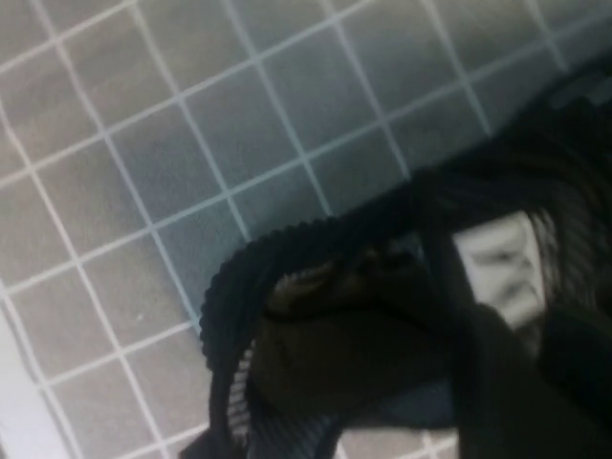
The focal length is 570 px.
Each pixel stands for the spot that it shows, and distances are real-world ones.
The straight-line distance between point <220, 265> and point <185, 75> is 8.9 cm.
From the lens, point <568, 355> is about 10.9 cm away.
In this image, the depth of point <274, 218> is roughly 26.7 cm.
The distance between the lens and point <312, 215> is 26.5 cm.
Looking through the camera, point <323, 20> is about 26.0 cm away.
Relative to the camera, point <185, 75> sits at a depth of 26.6 cm.
